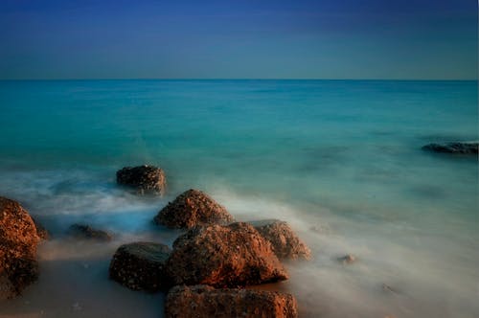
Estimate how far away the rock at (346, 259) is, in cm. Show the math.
Endpoints: (337, 260), (355, 257)
True size ≈ 21.2 cm
Apparent size = √((355 - 337)² + (260 - 257)²) = 18 px
Focal length ≈ 440 px
Distance = focal length · true size / apparent size = 440 · 21.2 / 18 = 518.2 cm
